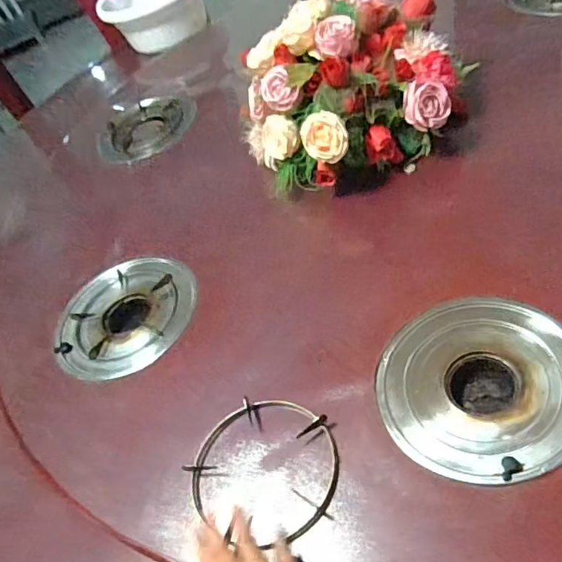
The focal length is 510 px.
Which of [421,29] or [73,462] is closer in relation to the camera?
[73,462]

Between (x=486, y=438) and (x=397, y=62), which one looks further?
(x=397, y=62)

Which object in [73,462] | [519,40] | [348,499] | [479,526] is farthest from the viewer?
[519,40]

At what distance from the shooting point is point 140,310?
91.8 centimetres

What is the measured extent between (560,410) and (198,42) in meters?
1.420

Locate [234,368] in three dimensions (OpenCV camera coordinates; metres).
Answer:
(-0.070, 0.135, 0.776)

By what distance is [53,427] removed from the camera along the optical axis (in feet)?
2.629

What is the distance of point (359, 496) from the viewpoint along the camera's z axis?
22.59 inches

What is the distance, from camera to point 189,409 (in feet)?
2.459

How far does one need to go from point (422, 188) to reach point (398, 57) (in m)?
0.220

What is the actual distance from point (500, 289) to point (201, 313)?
47.4 cm

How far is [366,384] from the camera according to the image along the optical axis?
0.666m

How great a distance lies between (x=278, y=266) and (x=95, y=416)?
0.372 metres

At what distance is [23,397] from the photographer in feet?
2.813

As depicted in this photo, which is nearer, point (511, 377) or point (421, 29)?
point (511, 377)

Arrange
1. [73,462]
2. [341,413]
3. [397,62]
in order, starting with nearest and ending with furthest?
[341,413]
[73,462]
[397,62]

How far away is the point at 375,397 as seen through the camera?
650 mm

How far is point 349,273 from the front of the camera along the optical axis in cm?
79.8

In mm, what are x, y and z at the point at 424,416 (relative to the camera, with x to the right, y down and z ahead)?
(182, 172, 620)

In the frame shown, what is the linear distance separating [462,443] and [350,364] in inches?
7.26

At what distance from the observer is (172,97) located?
4.293 ft

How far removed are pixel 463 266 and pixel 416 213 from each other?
0.563 feet

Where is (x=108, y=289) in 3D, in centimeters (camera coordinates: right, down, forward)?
(-30.5, 1.9, 94.4)
